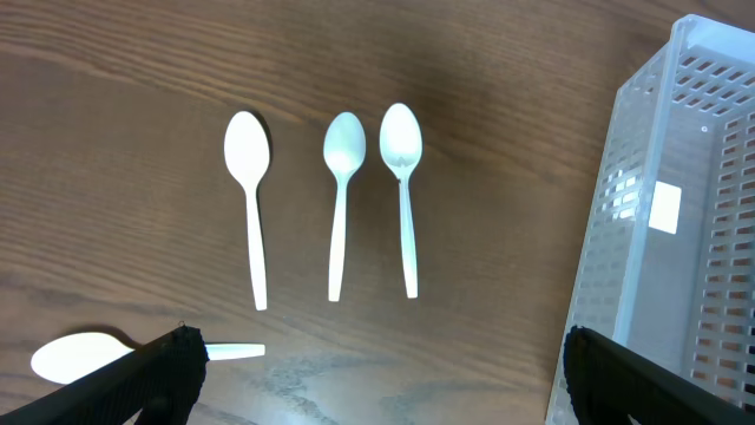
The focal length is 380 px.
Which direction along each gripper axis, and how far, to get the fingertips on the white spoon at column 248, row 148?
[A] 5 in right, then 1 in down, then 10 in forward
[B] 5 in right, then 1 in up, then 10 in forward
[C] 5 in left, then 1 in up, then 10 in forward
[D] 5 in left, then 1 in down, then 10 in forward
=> D
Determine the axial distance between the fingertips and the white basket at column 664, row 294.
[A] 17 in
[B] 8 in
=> B
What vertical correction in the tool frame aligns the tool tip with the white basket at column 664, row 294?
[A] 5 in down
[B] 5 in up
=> A
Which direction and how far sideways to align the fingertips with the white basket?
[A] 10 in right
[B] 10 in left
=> A
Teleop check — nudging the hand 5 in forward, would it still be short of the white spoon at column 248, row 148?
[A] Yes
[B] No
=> A
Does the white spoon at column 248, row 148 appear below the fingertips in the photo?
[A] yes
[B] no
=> B
